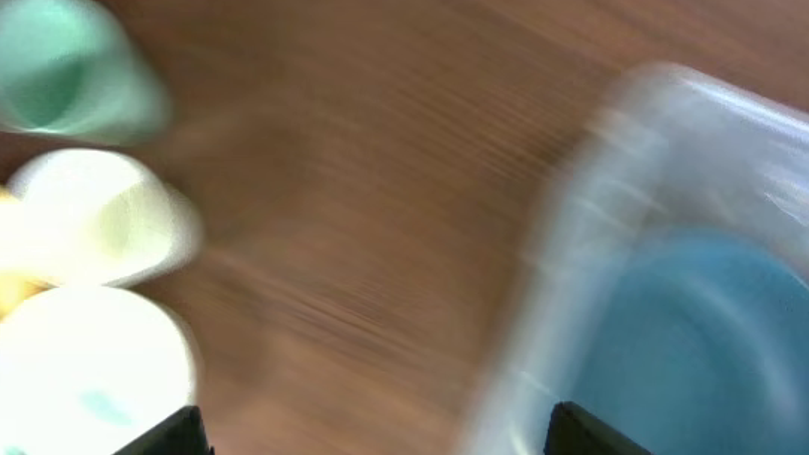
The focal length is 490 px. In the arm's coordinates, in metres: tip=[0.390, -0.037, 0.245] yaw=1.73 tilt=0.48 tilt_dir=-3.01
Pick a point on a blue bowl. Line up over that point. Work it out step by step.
Blue bowl: at (718, 375)
Spot straight below the gripper: (376, 315)
Gap right in the image ~ 0.233 m
Gap up in the image ~ -0.035 m
Image right, in the arm's axes = (cos(yaw), sin(yaw)) = (cos(1.73), sin(1.73)) = (-0.159, 0.987)
Image up, in the arm's axes = (-sin(yaw), cos(yaw)) = (-0.987, -0.159)
Move = gap right * image right + gap up * image up = 0.233 * (-0.159, 0.987) + (-0.035) * (-0.987, -0.159) = (-0.003, 0.236) m
New position = tip + move = (0.390, -0.037) + (-0.003, 0.236) = (0.387, 0.199) m
Length of the move = sqrt((-0.003)**2 + 0.236**2) = 0.236 m
Lined up already (within 0.02 m)? 0.236 >= 0.02, so no
